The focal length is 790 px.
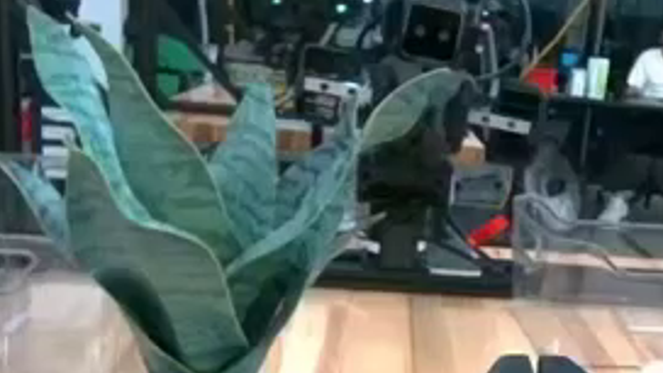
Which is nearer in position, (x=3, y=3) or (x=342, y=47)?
(x=342, y=47)

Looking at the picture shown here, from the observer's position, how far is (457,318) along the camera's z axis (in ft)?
2.31

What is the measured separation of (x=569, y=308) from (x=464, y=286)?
13.8 centimetres

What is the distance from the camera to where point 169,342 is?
0.33 metres

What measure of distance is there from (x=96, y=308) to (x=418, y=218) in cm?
33.6

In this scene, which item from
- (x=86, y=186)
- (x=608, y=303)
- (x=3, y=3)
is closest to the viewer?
(x=86, y=186)

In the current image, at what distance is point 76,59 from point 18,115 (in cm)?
42.7

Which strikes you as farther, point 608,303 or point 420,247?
point 420,247

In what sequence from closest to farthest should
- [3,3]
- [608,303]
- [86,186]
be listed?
[86,186], [608,303], [3,3]

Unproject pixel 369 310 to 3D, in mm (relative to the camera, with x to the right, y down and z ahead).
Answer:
(35, 111, 709)

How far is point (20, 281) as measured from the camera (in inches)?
20.83

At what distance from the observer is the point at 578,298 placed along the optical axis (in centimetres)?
63.5

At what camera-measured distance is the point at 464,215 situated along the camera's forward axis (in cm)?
85.4

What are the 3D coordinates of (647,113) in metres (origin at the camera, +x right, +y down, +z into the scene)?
(1.727, -0.411, 4.182)

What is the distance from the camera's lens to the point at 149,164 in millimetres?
313

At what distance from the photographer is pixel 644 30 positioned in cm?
458.7

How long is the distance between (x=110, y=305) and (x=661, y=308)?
418 millimetres

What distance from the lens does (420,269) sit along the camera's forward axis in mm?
774

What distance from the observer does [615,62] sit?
4.61m

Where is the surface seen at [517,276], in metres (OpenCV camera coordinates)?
(0.171, 0.082, 0.710)

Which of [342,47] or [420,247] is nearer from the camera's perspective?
[342,47]

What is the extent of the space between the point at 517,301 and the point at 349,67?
0.875 feet

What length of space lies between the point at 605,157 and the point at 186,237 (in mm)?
4308
